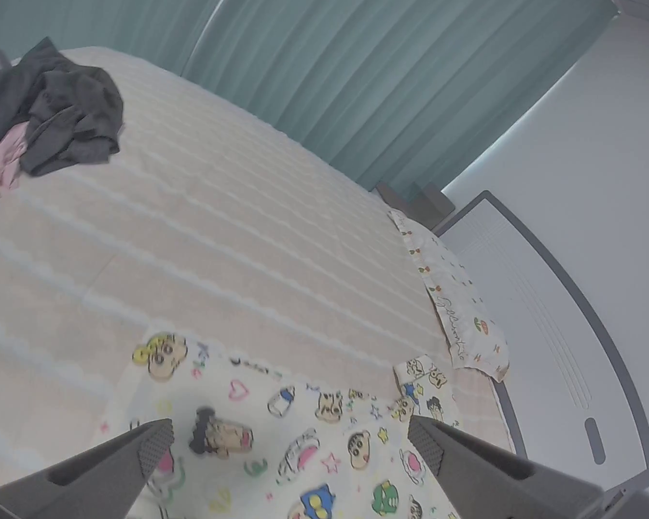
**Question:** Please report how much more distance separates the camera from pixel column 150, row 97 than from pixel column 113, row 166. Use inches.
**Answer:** 10 inches

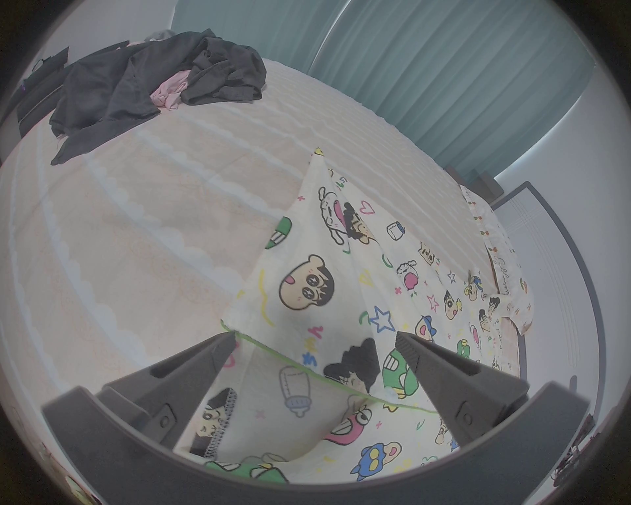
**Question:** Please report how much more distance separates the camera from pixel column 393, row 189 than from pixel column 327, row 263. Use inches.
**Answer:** 6 inches

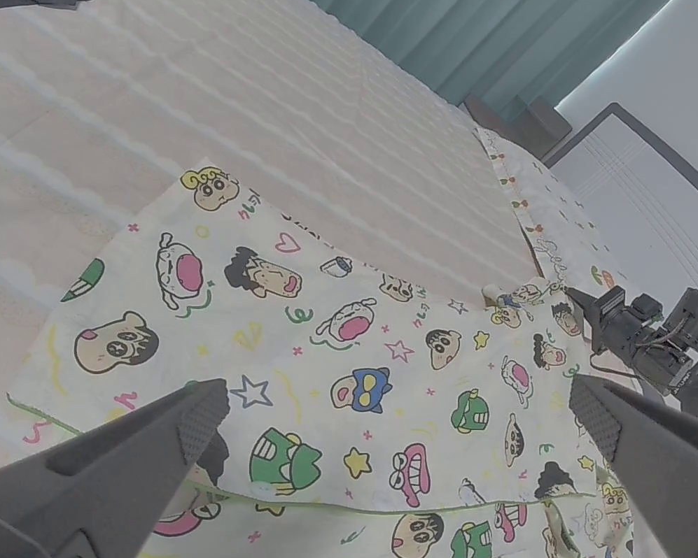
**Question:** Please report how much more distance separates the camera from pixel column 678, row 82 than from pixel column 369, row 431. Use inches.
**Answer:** 22 inches

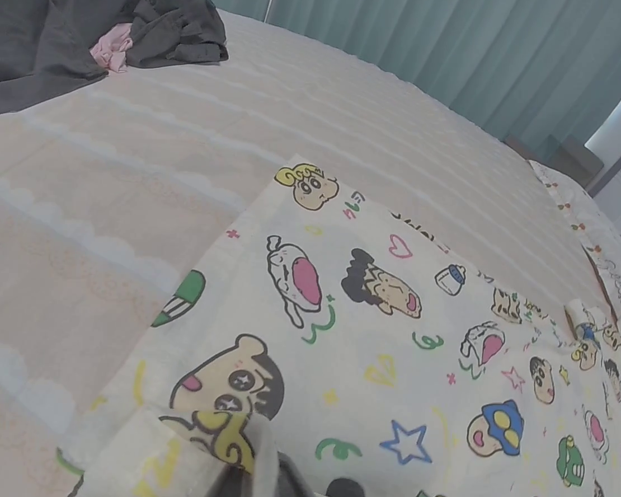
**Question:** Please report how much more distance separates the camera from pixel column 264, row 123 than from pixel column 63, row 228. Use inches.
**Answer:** 7 inches

